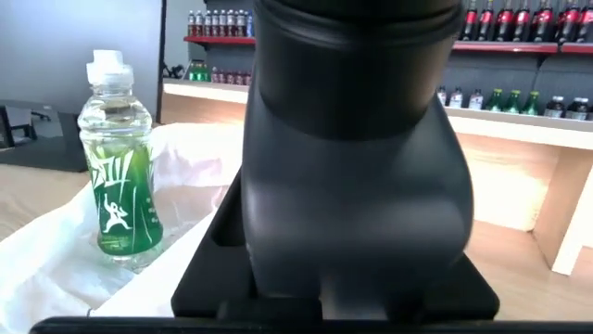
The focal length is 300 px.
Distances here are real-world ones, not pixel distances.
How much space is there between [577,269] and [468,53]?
148.3 cm

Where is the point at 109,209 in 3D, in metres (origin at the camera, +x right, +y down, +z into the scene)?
(-0.192, 0.043, 0.312)

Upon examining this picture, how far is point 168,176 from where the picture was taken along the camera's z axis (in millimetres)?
470

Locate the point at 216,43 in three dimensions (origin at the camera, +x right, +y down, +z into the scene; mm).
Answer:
(-685, -1063, 2599)

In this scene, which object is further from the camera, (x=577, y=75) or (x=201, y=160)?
(x=577, y=75)

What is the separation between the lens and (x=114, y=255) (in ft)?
1.07

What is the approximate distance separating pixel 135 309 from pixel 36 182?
532mm

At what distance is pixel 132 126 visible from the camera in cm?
28.9

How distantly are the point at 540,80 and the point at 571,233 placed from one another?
1.45 metres

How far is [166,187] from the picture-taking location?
470 mm

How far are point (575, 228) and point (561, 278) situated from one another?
6.9 centimetres

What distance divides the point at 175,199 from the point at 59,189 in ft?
0.89

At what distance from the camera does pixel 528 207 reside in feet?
1.54

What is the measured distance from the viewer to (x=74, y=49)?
68.0 centimetres

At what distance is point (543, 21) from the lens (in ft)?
4.65

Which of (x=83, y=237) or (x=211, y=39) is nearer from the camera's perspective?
(x=83, y=237)

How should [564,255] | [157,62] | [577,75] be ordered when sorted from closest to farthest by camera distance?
1. [564,255]
2. [157,62]
3. [577,75]

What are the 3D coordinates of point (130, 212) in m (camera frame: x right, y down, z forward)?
(-0.173, 0.047, 0.317)

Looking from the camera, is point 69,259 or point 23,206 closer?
point 69,259

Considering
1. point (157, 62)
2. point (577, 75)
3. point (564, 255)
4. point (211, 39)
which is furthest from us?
point (211, 39)

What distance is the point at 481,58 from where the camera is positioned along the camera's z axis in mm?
1557

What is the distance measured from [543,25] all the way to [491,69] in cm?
26.3

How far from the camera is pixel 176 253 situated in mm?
243
